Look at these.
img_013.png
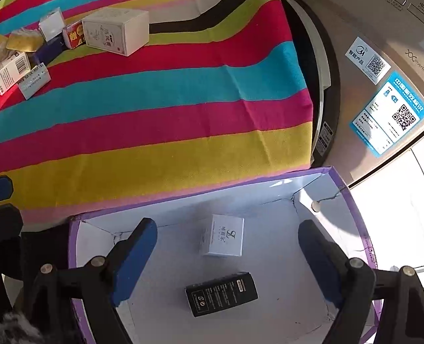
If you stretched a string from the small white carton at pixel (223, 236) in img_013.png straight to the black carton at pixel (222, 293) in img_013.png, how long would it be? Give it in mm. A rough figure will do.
~81 mm
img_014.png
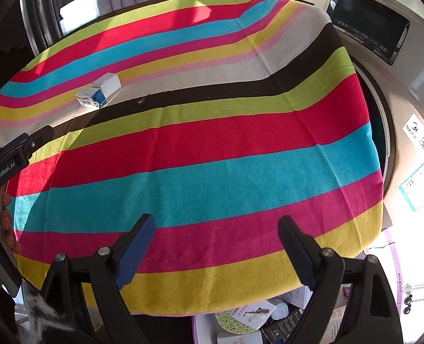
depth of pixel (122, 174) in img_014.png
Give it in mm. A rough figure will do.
Around 184 mm.
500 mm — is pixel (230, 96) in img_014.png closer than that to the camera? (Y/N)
Y
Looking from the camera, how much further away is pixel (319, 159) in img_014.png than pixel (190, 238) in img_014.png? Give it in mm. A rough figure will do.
Roughly 38 mm.
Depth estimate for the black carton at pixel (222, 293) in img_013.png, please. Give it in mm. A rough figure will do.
Maybe 213 mm.
